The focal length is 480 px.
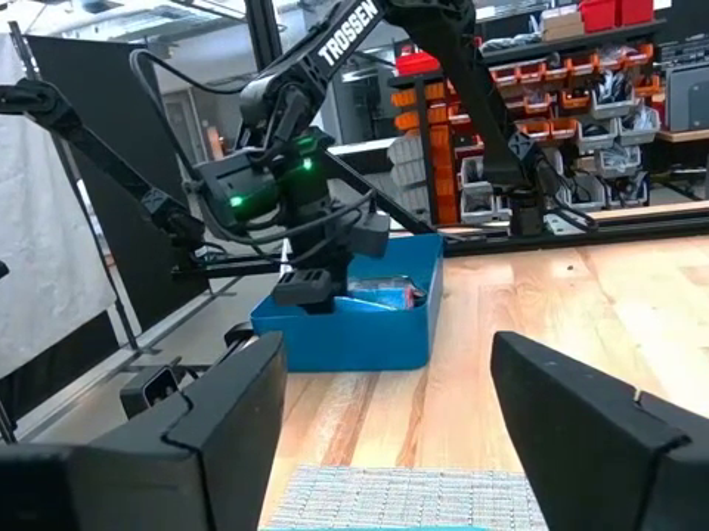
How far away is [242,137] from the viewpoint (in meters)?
0.48

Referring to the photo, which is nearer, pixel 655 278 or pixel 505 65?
pixel 655 278

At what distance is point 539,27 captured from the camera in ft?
6.83

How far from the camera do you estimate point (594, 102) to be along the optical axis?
6.680ft

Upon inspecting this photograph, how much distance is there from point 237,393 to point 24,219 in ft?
8.30

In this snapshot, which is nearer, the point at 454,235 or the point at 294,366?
the point at 294,366

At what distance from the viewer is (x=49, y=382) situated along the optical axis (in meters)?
2.27

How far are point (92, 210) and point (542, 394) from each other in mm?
2905

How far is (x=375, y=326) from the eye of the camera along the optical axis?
46.1 centimetres

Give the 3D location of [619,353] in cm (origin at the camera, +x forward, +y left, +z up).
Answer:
(43.2, -23.8, -7.9)

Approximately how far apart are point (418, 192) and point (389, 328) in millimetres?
2402

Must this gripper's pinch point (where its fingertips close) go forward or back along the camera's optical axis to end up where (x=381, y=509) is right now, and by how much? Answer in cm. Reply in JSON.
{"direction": "forward", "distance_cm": 19.7}

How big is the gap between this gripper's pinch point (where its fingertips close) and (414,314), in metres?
0.34

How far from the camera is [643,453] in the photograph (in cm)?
6.1

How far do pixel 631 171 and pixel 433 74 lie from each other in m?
1.07

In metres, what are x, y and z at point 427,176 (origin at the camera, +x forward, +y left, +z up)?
(2.687, -0.405, 0.500)

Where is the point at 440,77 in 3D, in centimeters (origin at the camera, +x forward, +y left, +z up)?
(249.8, -44.7, 98.0)

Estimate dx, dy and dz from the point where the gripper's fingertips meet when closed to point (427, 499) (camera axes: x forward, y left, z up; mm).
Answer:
(199, -39, -132)

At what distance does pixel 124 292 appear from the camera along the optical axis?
9.009ft

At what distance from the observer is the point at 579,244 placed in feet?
2.35

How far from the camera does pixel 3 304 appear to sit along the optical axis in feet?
6.57

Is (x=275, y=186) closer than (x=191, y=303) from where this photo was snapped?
Yes

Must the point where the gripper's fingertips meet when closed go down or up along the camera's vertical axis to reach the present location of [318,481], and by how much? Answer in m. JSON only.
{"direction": "down", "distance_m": 0.135}

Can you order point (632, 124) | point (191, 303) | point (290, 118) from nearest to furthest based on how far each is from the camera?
1. point (290, 118)
2. point (632, 124)
3. point (191, 303)

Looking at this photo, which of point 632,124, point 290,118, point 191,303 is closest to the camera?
point 290,118

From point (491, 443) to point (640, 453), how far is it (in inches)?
12.29

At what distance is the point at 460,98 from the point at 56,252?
2.27 meters
